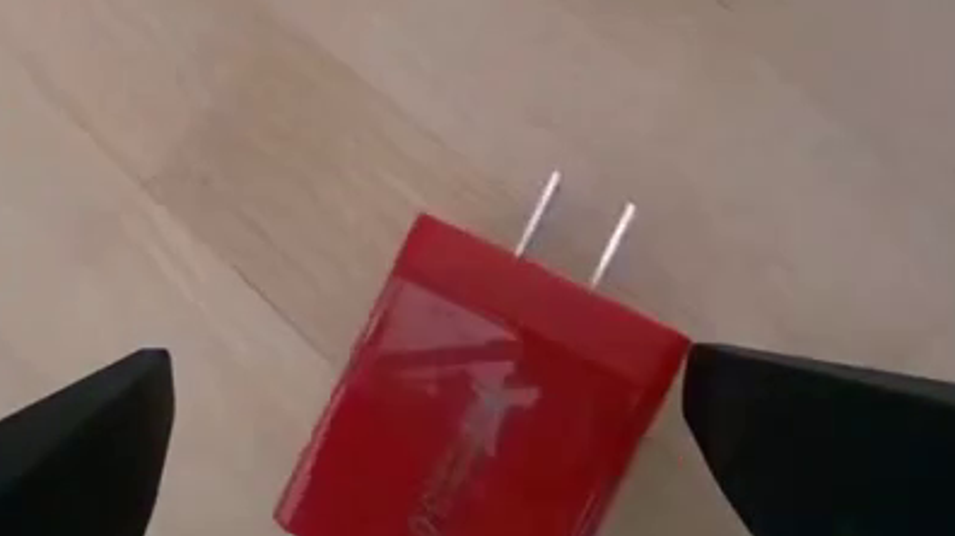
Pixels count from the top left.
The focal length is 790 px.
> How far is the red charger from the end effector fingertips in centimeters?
roughly 1.3 cm
